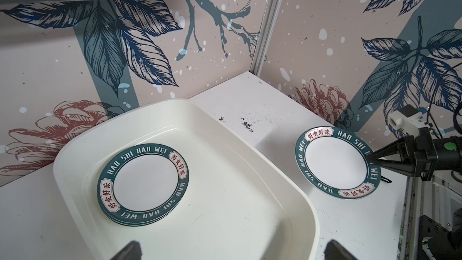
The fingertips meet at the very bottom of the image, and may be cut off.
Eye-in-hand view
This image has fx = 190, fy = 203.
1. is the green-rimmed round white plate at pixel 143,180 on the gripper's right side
no
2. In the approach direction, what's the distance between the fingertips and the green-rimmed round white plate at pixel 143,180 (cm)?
27.1 cm
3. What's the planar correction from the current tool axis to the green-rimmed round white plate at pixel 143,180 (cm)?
left: 19.5 cm, then down: 17.1 cm
